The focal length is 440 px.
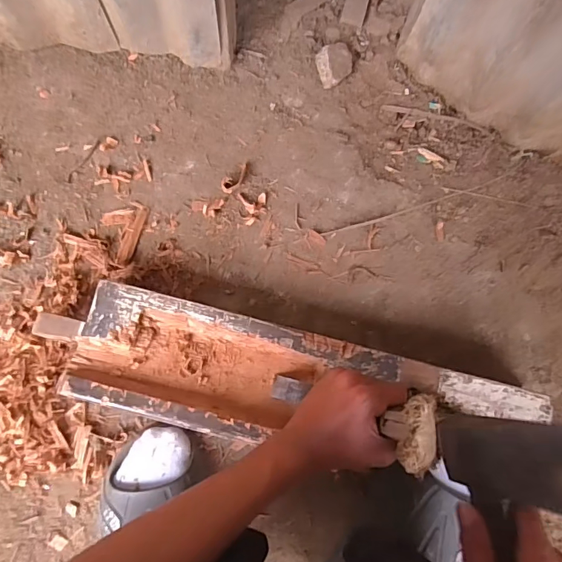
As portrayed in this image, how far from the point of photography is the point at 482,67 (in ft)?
1.783

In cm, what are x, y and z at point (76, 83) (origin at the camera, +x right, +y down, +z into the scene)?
(-26.5, -25.5, 57.3)

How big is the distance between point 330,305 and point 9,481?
434 mm

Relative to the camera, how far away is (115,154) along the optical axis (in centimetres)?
57.1

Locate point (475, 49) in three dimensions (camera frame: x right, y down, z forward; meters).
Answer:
(0.230, -0.274, 0.524)

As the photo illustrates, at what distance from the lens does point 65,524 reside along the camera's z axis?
524 millimetres

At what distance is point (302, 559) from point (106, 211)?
494 millimetres

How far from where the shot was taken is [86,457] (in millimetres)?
527

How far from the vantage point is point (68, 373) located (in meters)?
0.491

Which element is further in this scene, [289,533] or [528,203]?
[528,203]

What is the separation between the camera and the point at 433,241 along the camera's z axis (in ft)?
1.911

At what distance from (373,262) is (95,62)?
44.5 centimetres

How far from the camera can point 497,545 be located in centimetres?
34.3

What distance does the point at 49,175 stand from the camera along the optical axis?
1.848ft

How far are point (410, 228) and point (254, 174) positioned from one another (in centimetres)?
21.7

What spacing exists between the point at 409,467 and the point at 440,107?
48.3cm

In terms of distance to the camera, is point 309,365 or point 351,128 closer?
point 309,365

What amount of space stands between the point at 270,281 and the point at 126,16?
0.345 meters

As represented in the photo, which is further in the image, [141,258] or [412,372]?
[141,258]

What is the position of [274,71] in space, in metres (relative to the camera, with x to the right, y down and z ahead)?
(-0.009, -0.283, 0.599)

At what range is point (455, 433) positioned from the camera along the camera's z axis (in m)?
0.372
